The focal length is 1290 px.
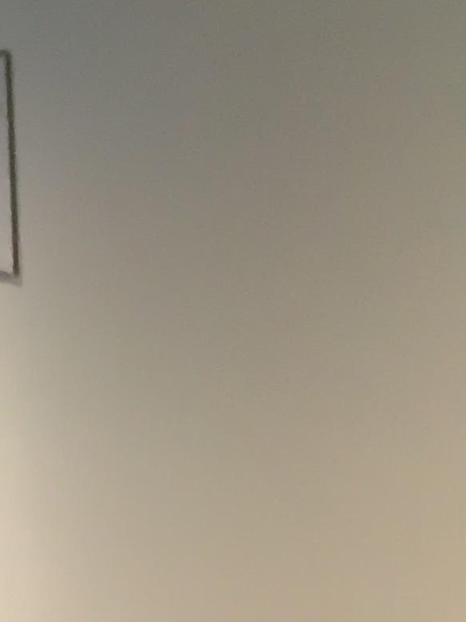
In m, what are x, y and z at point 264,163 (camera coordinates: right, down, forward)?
(0.02, -0.10, 0.87)

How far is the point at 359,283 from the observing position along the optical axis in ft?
2.64

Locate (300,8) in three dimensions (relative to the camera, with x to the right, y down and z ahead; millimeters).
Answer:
(44, -193, 816)

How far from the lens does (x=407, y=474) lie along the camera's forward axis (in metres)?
0.79

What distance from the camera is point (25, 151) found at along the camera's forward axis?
1.15 m

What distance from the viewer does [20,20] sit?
3.73ft

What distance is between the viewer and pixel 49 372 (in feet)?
3.83

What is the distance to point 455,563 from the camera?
76 cm

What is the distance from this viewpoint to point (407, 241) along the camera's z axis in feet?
2.51

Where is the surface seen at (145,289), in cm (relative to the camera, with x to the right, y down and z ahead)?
(-7, -2, 101)

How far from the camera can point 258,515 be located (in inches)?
36.3

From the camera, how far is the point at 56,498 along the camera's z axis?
3.88 feet
